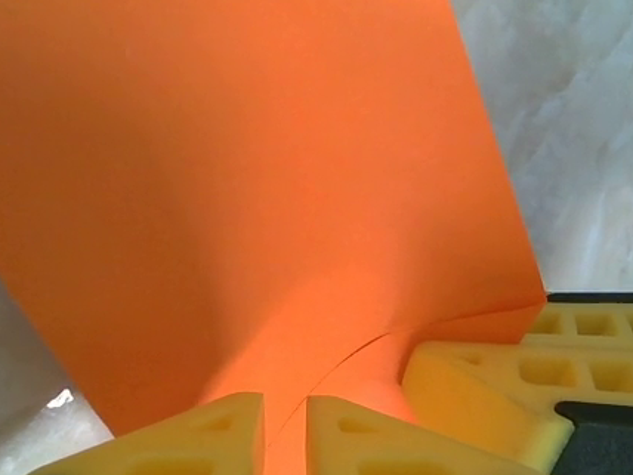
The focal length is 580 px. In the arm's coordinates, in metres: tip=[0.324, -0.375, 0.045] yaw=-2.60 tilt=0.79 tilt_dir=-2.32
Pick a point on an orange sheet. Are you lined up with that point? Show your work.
Orange sheet: at (200, 123)
Where the gripper would land if lowered straight down: (248, 397)
Gap right in the picture ≈ -0.004 m
Gap up in the picture ≈ 0.047 m
Picture right, in the arm's axes = (cos(yaw), sin(yaw)) = (cos(-2.60), sin(-2.60)) = (-0.857, -0.516)
Picture up, in the arm's axes = (-sin(yaw), cos(yaw)) = (0.516, -0.857)
Move = gap right · picture right + gap up · picture up = -0.004 · (-0.857, -0.516) + 0.047 · (0.516, -0.857) = (0.028, -0.038) m
New position = tip + move = (0.324, -0.375) + (0.028, -0.038) = (0.352, -0.413) m
Length of the move = √(0.028² + (-0.038)²) = 0.047 m
Lined up (within 0.02 m)? 0.047 ≥ 0.02, so no
